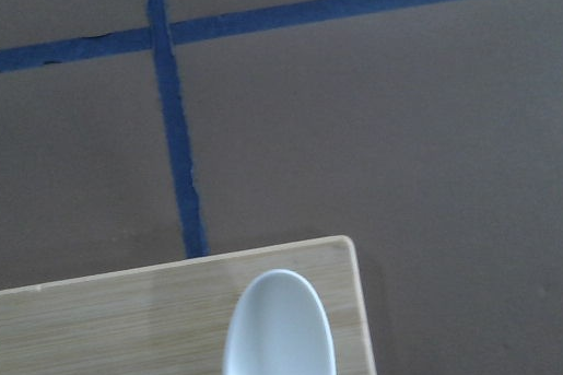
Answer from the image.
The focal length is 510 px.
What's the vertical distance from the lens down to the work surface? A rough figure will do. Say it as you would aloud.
two hundred twelve millimetres

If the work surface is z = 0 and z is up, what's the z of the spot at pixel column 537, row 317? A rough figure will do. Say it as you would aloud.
zero millimetres

